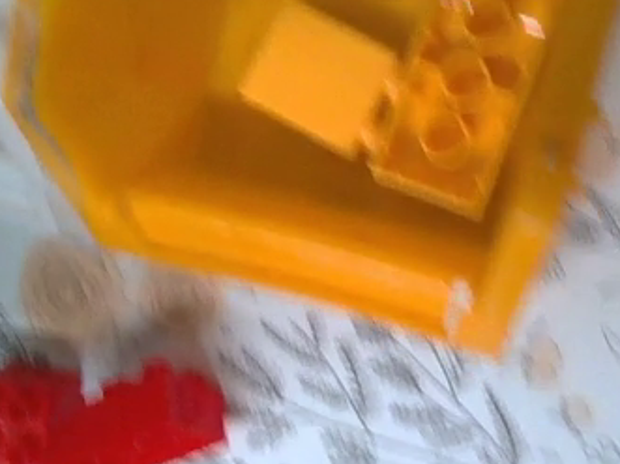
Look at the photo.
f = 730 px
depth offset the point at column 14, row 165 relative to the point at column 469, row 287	4 centimetres
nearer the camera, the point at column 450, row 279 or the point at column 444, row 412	the point at column 450, row 279
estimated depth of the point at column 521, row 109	19 centimetres
